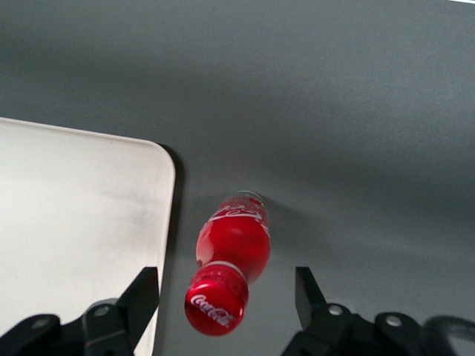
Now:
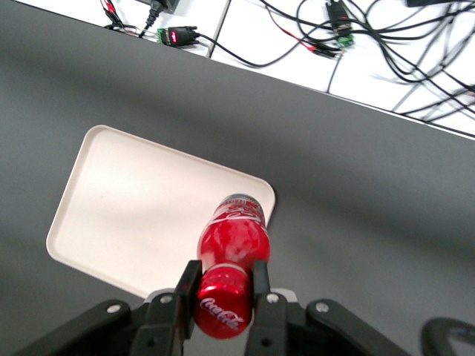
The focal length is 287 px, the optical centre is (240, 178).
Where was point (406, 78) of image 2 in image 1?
out of view
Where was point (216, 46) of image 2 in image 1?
out of view
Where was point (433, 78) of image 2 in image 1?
out of view
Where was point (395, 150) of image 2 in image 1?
[365, 44]
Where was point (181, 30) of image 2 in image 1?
out of view
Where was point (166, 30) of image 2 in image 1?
out of view
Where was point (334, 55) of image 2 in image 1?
out of view
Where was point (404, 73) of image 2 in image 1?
out of view
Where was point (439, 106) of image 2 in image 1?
out of view
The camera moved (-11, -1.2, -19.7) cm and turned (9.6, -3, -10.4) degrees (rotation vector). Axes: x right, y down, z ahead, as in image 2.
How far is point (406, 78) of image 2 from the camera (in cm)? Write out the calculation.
Match in image 1: out of view, so can't triangulate
Depth by eye ≈ 50.9 cm
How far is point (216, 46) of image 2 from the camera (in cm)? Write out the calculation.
Match in image 1: out of view, so can't triangulate
Depth by eye ≈ 55.7 cm
